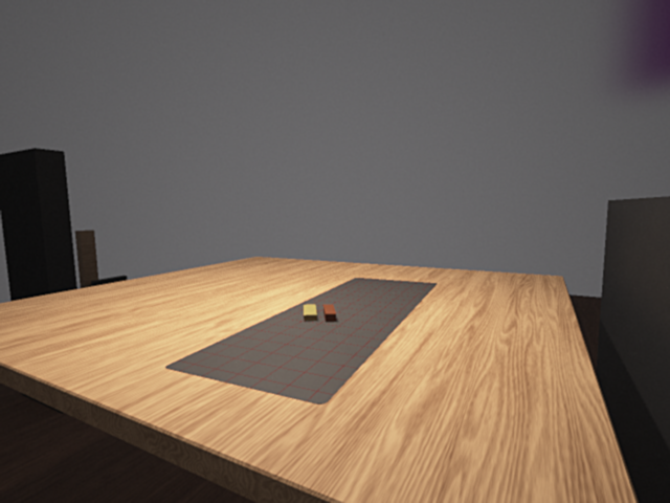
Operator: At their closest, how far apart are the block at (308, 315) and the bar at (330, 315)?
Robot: About 0.5 inches.
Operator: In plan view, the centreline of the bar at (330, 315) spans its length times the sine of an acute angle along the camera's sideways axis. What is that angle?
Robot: About 5°.
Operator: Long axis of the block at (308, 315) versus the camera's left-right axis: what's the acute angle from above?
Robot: About 85°.
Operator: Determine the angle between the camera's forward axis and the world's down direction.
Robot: About 83°.
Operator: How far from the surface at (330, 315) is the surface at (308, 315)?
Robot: About 1.5 inches.
